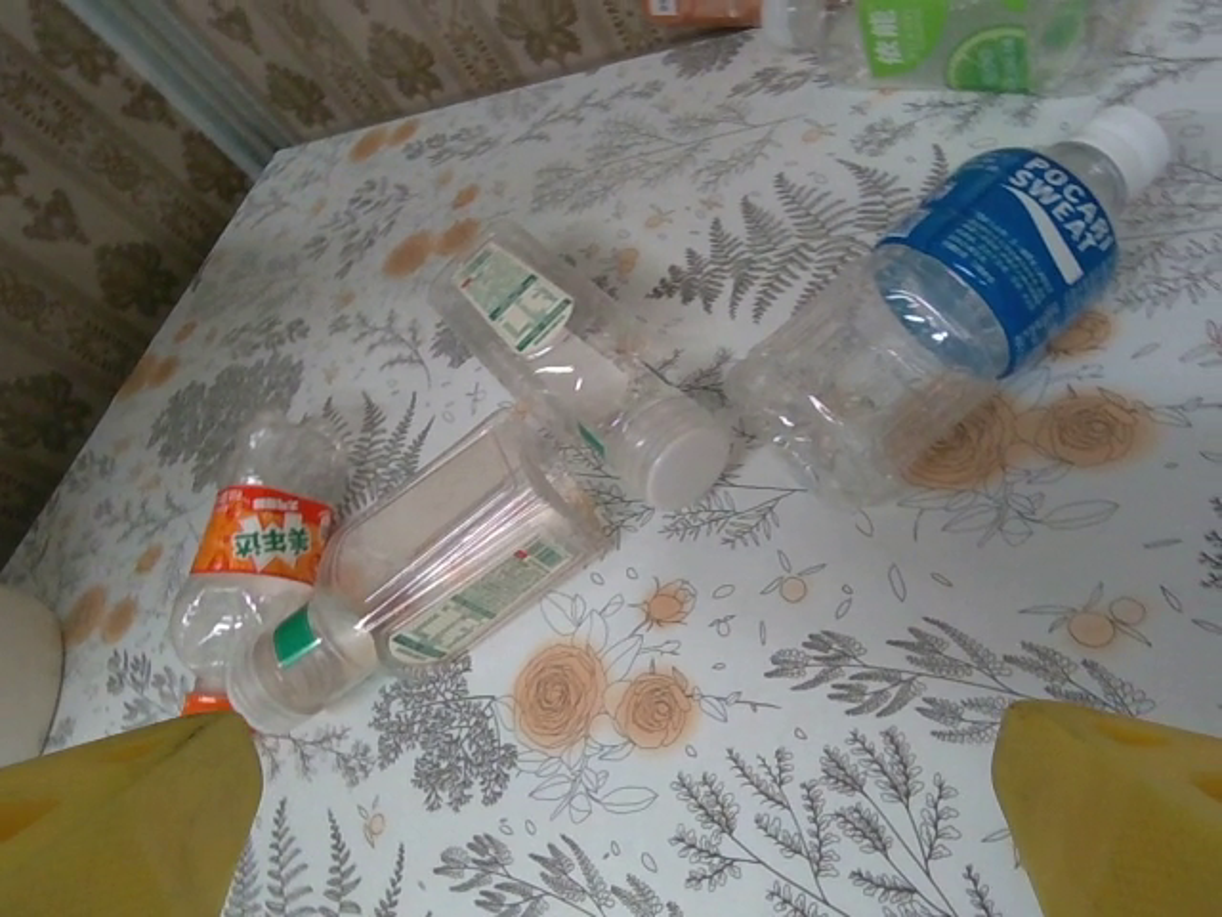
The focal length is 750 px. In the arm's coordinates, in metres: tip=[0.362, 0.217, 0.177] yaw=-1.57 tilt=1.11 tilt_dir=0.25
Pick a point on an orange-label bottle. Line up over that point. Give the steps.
Orange-label bottle: at (264, 530)
Where the gripper would land: (878, 865)
Error right in the picture ≈ -0.237 m
Error up in the picture ≈ 0.147 m
Picture right, in the arm's axes = (cos(yaw), sin(yaw)) = (cos(-1.57), sin(-1.57)) = (0.001, -1.000)
Picture up, in the arm's axes = (-sin(yaw), cos(yaw)) = (1.000, 0.001)
Move = error right × picture right + error up × picture up = -0.237 × (0.001, -1.000) + 0.147 × (1.000, 0.001) = (0.147, 0.237) m
Goal = tip + move = (0.362, 0.217) + (0.147, 0.237) = (0.509, 0.454) m
Distance to move = √(0.147² + 0.237²) = 0.279 m
Already lined up (within 0.02 m)? 0.279 ≥ 0.02, so no
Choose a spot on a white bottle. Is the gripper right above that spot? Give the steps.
White bottle: at (558, 342)
Where the gripper would land: (878, 865)
Error right in the picture ≈ -0.074 m
Error up in the picture ≈ 0.183 m
Picture right, in the arm's axes = (cos(yaw), sin(yaw)) = (cos(-1.57), sin(-1.57)) = (0.001, -1.000)
Picture up, in the arm's axes = (-sin(yaw), cos(yaw)) = (1.000, 0.001)
Move = error right × picture right + error up × picture up = -0.074 × (0.001, -1.000) + 0.183 × (1.000, 0.001) = (0.183, 0.074) m
Goal = tip + move = (0.362, 0.217) + (0.183, 0.074) = (0.545, 0.291) m
Distance to move = √(0.183² + 0.074²) = 0.197 m
Lined up (within 0.02 m)? 0.197 ≥ 0.02, so no
